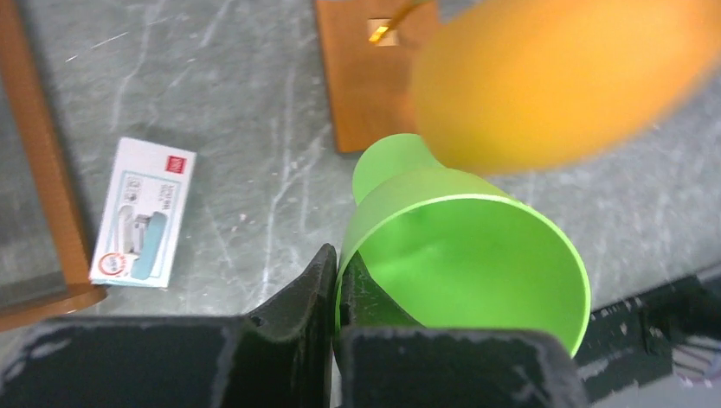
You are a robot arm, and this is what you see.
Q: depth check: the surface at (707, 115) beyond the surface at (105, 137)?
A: yep
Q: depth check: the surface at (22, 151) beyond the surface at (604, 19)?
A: yep
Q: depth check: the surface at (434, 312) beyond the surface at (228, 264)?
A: nope
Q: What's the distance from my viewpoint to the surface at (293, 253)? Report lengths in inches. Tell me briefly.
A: The distance between the lens and the surface at (293, 253) is 14.0 inches.
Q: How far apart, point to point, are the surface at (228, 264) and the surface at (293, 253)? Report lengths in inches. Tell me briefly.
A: As the crow flies, the surface at (228, 264) to the surface at (293, 253) is 2.3 inches.
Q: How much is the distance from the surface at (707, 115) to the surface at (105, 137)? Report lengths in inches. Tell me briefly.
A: From the surface at (707, 115) to the surface at (105, 137) it is 28.5 inches.
